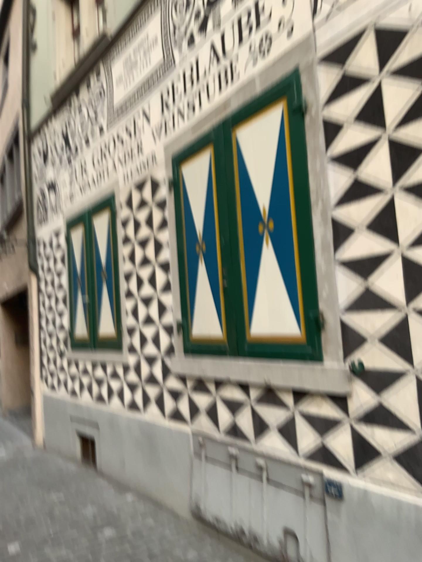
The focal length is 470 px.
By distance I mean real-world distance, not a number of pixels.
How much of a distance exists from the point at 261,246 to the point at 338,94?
0.94 meters

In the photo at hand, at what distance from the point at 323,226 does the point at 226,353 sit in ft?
3.89

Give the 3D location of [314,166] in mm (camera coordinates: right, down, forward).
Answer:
(540, -594, 2502)

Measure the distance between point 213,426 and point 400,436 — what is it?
1.59 metres

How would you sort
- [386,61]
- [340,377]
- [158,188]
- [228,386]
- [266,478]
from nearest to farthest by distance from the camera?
1. [386,61]
2. [340,377]
3. [266,478]
4. [228,386]
5. [158,188]

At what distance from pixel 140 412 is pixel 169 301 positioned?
116 centimetres

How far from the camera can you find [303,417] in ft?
8.58

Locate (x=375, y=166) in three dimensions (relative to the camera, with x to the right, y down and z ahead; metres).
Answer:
(0.75, -0.52, 2.17)

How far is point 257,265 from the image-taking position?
2.90m

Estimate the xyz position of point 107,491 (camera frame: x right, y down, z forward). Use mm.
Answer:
(-973, 1986, 4434)

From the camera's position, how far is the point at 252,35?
292 cm

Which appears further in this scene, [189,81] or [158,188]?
[158,188]

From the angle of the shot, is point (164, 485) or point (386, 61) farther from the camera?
point (164, 485)

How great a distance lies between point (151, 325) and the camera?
13.5 feet

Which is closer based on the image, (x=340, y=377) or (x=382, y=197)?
(x=382, y=197)

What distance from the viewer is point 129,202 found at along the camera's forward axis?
14.6ft

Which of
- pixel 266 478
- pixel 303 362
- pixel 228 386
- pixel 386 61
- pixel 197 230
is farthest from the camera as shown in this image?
pixel 197 230

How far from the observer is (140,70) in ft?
14.2

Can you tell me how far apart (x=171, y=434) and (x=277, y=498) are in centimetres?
128

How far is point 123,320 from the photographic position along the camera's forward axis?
4562 mm

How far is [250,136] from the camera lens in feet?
9.66

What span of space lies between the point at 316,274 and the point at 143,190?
221 centimetres

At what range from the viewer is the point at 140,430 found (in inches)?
170
